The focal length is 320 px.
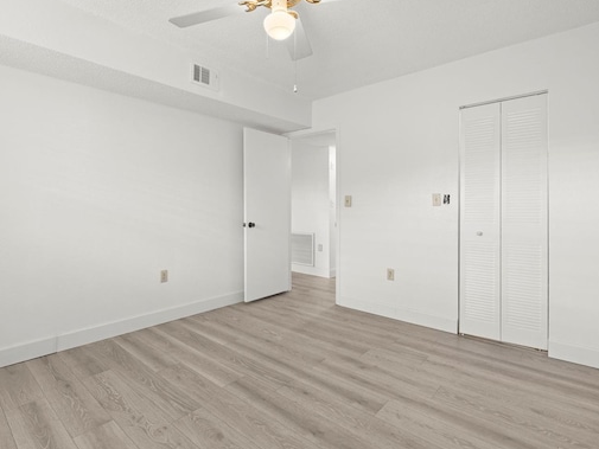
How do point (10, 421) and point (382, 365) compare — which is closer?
point (10, 421)

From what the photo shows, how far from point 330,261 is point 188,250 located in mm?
2592

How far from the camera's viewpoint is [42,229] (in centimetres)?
232

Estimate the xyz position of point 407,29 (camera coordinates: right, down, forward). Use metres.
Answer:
(0.79, -1.46, 2.44)

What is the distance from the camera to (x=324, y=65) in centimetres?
299

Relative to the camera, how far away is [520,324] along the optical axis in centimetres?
280

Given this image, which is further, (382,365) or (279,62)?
(279,62)

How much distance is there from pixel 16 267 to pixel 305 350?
7.37 ft

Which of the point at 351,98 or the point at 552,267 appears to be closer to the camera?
the point at 552,267

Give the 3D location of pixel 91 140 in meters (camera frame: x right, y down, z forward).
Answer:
(-1.73, -0.70, 2.55)

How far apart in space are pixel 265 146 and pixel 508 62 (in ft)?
7.97

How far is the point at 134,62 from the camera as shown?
233 centimetres

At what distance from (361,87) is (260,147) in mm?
1305

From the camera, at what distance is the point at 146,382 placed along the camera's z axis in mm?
2040

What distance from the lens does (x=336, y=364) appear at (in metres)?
2.38

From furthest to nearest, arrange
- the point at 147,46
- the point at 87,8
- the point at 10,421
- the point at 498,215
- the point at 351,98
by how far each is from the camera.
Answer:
the point at 351,98, the point at 498,215, the point at 147,46, the point at 87,8, the point at 10,421

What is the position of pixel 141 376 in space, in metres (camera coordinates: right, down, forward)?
(-1.06, 1.01, 2.11)

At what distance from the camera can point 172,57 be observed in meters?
2.54

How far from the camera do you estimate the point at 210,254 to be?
354cm

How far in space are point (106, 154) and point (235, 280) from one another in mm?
1944

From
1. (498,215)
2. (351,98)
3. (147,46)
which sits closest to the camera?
(147,46)

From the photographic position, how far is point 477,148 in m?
2.95

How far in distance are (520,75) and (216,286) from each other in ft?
11.3
